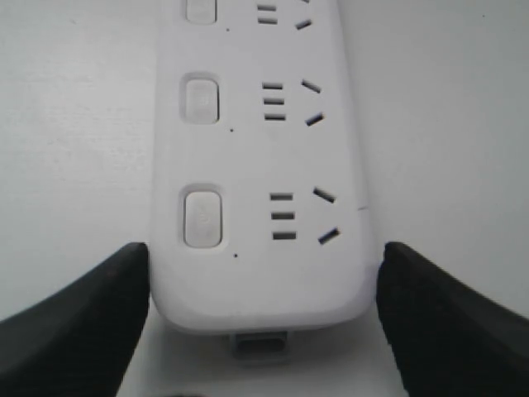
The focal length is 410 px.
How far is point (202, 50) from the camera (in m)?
0.143
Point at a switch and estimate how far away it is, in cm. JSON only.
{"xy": [202, 229], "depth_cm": 12.0}
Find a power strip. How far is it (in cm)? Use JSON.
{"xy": [261, 241], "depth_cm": 12.0}
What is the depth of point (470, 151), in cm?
18.0
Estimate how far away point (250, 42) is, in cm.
14.7
